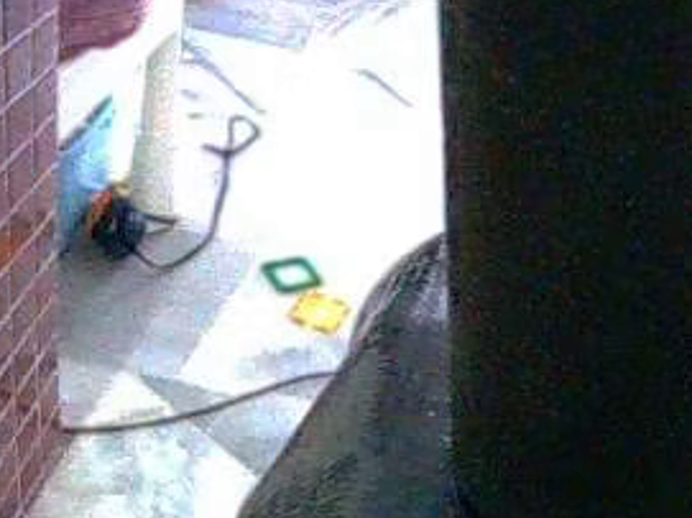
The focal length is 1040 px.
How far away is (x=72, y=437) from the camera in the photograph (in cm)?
122.6

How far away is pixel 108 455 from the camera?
3.968 feet

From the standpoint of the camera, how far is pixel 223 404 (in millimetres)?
1289

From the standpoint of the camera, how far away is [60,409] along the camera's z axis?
1.18 metres

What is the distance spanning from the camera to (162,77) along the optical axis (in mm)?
1438

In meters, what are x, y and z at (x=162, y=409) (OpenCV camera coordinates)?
(-0.208, 0.174, 1.275)

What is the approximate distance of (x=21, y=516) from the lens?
1.13 metres

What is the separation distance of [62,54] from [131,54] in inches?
5.15

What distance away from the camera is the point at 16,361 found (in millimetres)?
1015

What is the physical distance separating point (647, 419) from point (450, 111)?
2.0 cm

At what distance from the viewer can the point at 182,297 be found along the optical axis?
1.45 meters

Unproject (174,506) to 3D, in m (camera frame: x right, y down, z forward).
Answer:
(-0.175, 0.260, 1.157)

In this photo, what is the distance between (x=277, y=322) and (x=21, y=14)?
2.145 ft

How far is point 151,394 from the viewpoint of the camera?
1.29m

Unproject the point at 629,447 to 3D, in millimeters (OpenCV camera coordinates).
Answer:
(15, 10, 54)
